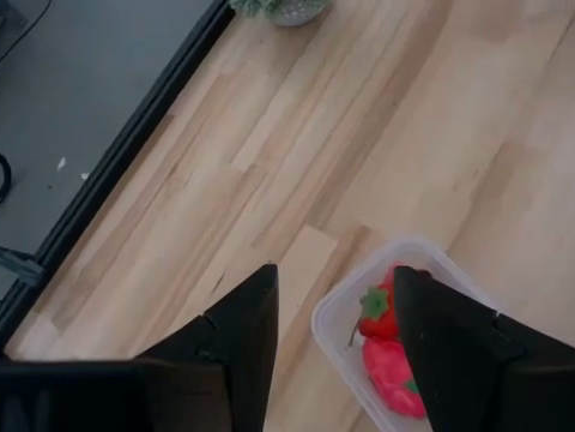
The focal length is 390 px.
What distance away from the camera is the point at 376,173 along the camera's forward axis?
0.397 meters

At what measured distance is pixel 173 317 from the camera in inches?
16.17

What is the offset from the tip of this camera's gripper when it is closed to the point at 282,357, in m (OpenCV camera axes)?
(-0.019, 0.112, 0.254)

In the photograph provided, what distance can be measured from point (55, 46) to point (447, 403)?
2.598 m

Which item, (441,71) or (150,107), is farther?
(150,107)

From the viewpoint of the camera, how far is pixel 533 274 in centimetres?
32.2

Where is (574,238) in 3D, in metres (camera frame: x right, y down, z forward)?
(0.246, 0.019, 0.321)

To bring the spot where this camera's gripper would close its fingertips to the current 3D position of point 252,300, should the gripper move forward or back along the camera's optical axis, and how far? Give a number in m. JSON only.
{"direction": "back", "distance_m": 0.027}

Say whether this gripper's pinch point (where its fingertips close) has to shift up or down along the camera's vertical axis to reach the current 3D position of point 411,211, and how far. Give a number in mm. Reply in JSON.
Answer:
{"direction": "up", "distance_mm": 24}

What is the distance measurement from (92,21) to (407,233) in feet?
7.719

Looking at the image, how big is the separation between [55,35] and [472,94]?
245.3 cm

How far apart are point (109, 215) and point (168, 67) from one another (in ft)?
0.689

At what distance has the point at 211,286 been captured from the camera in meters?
0.410

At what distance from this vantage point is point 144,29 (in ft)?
6.479

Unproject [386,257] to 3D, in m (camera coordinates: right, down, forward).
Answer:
(0.083, 0.035, 0.323)

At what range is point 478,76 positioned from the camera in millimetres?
399

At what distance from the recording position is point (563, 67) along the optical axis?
1.228ft

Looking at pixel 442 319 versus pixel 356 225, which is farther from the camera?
pixel 356 225

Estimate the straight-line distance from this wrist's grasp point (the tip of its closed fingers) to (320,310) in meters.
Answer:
0.215

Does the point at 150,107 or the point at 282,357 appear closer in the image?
the point at 282,357

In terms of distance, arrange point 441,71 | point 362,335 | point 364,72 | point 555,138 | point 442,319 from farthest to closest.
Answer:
point 364,72, point 441,71, point 555,138, point 362,335, point 442,319

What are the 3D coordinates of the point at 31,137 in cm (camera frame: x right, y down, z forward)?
(-124.2, -38.1, 191.5)

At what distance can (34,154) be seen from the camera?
1867mm

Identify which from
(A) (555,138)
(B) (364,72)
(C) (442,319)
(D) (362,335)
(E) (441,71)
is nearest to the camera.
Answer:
(C) (442,319)

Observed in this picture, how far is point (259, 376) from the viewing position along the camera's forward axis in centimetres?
8.2

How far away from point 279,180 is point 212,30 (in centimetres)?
25.0

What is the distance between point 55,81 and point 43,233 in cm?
85.3
